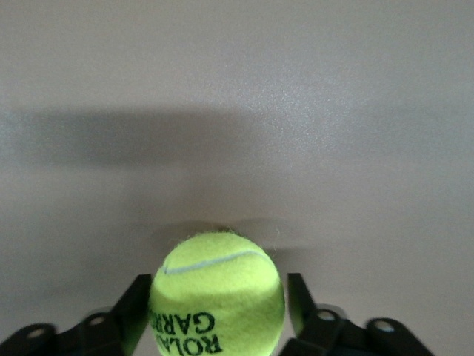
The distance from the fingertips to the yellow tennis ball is 50 millimetres.
